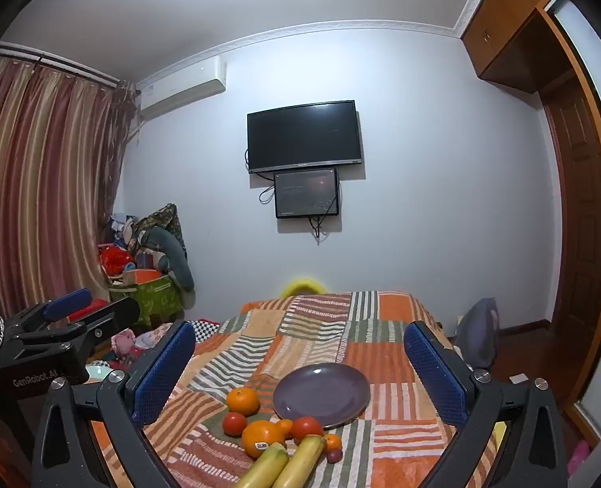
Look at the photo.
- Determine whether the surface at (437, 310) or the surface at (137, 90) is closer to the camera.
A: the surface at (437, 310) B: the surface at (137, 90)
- A
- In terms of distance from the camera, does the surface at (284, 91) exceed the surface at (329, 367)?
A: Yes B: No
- A
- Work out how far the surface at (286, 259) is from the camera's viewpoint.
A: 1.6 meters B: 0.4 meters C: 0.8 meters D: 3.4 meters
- A
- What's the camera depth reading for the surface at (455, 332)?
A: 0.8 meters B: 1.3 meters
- B
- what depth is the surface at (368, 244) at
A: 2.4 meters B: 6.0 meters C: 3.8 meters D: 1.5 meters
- D
